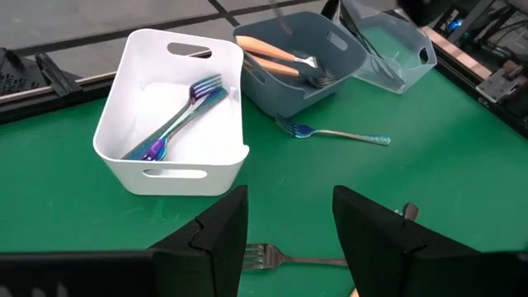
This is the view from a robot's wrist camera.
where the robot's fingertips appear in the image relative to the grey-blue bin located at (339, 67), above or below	Below
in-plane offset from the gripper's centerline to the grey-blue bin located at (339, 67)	Right: 11.6 cm, then up: 3.4 cm
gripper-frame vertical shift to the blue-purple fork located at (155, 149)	Down: 4.4 cm
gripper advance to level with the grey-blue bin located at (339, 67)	39.6 cm
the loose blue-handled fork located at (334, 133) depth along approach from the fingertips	30.7 cm
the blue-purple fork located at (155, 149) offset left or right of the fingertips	Left: 13.4 cm
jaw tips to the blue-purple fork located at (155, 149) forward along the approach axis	18.0 cm
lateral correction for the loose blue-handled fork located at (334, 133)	Right
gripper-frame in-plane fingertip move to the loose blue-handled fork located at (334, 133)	Right: 9.5 cm, then down: 6.1 cm
